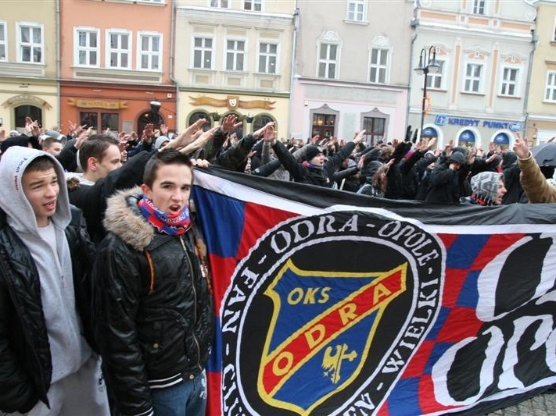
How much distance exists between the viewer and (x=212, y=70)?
23.2 m

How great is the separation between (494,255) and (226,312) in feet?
7.12

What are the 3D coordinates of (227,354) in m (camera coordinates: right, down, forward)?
(-0.32, 0.94, 2.82)

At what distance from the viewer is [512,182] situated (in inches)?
241

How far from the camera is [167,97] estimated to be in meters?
23.0

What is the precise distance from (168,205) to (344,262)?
143 cm

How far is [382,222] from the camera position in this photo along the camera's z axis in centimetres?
311

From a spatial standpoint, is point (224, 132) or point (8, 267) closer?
point (8, 267)

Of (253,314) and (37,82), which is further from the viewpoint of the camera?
(37,82)

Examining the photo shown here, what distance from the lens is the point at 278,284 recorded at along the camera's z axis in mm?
2948

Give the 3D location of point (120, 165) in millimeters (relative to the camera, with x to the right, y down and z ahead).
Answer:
(-1119, -305, 3159)

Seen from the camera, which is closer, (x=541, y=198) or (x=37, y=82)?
(x=541, y=198)

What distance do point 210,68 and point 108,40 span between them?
517 centimetres

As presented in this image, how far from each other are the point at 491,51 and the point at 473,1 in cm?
307

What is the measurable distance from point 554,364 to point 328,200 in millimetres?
2668

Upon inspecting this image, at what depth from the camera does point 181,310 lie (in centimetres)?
214

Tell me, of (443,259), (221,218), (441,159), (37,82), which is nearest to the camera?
(221,218)

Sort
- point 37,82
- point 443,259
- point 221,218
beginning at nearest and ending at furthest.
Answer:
point 221,218 → point 443,259 → point 37,82

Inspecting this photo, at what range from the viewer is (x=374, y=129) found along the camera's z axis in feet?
82.0

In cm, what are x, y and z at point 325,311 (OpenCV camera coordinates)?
(34, 74, 311)

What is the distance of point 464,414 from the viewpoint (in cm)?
345

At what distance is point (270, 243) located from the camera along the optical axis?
2909 mm

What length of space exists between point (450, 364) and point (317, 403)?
115 centimetres
